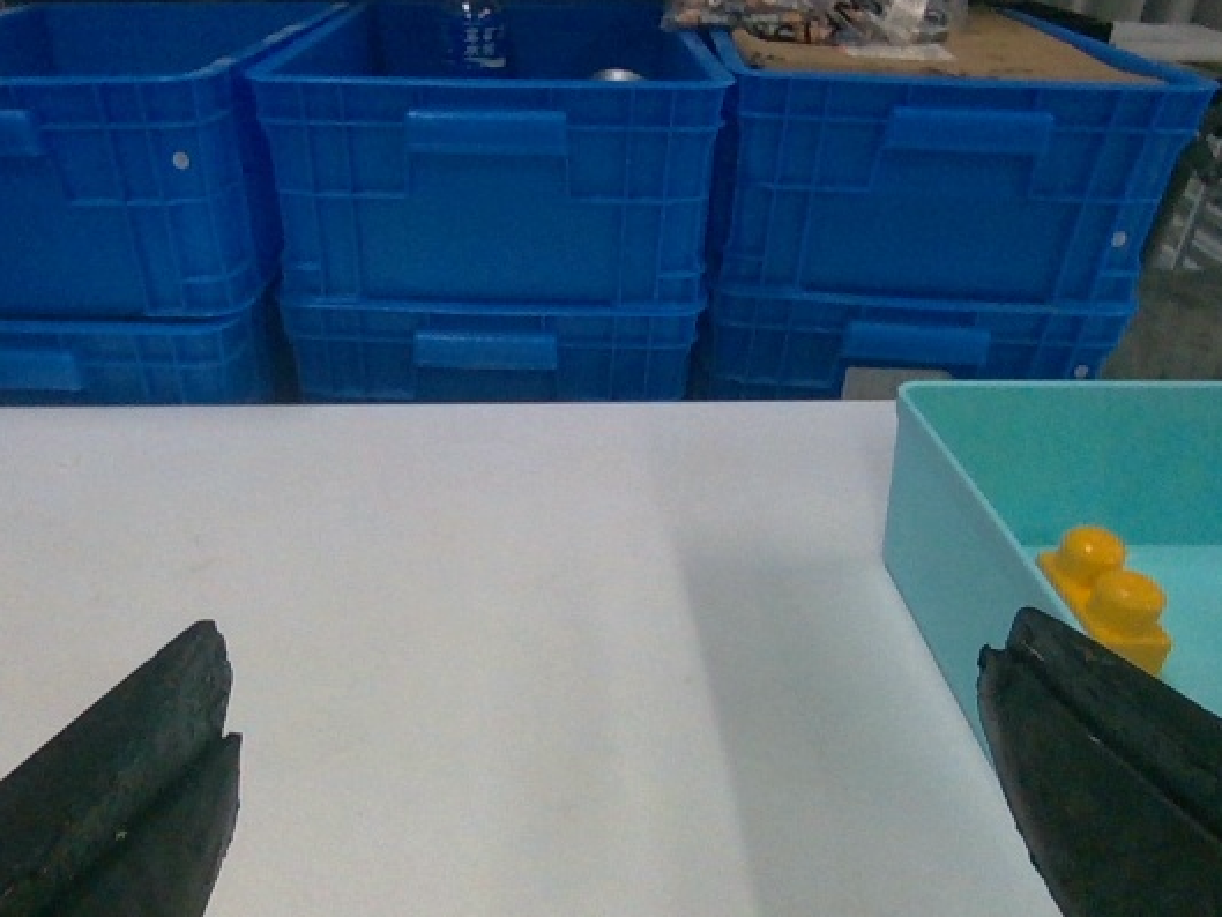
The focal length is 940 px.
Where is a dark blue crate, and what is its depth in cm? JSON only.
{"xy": [867, 185], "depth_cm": 65.6}
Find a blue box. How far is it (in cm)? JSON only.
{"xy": [544, 181], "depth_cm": 62.4}
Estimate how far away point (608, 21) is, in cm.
94.2
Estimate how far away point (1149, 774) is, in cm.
7.7
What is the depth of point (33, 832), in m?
0.070
